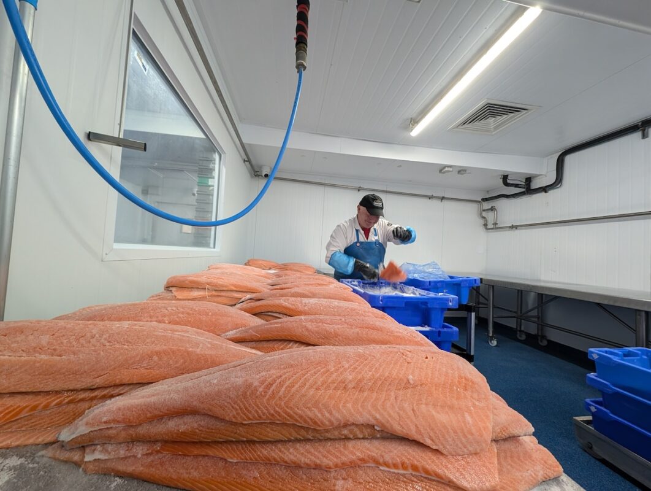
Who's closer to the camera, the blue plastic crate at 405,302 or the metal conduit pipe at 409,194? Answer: the blue plastic crate
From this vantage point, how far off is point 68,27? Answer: approximately 1.07 m
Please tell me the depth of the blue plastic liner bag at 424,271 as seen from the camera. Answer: approximately 2.47 m
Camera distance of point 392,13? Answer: approximately 1.80 m
